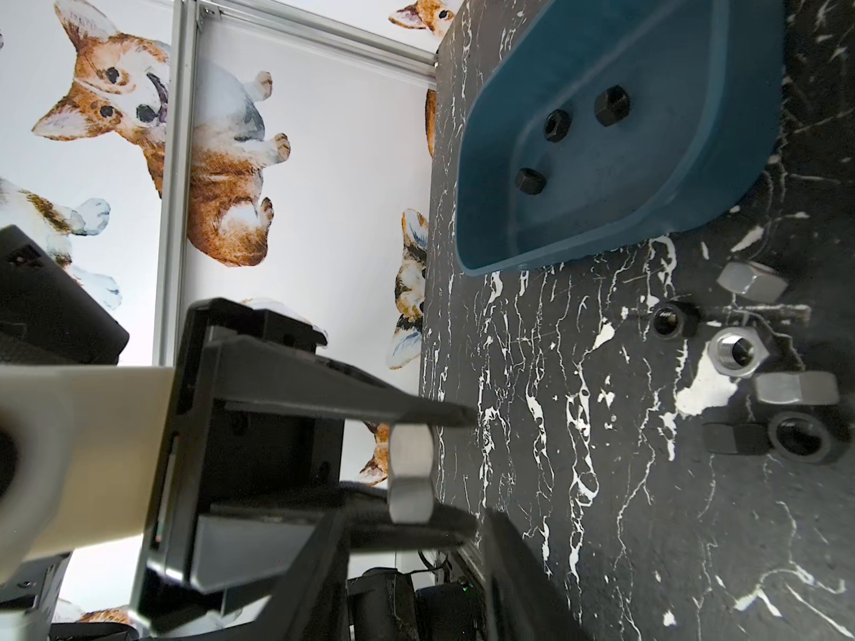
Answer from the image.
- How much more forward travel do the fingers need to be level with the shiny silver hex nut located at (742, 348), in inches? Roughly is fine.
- 4 inches
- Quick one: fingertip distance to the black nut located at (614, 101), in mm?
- 291 millimeters
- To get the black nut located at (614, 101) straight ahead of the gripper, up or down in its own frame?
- up
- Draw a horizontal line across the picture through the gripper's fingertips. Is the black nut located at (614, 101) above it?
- yes
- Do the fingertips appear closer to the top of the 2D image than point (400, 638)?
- yes
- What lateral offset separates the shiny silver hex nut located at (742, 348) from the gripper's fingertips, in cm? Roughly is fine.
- right 17 centimeters
